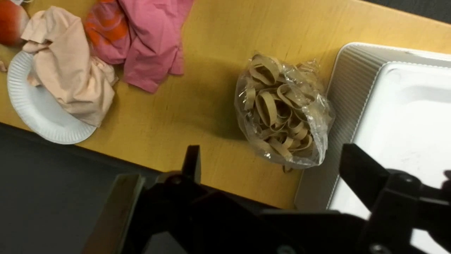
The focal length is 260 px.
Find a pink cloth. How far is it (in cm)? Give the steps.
Pixel: (143, 46)
Edges: (92, 46), (181, 46)
Apparent size = 181 − 92 = 89 px
Physical size ≈ 16.6 cm
Depth = focal length × physical size ÷ apparent size = 260 × 16.6 ÷ 89 = 48.5 cm
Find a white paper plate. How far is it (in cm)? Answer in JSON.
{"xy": [52, 122], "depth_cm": 61.1}
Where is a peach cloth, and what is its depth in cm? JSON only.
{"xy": [75, 76], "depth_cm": 48.3}
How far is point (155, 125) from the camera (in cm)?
58.4
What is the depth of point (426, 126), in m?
0.36
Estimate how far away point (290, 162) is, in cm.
40.8
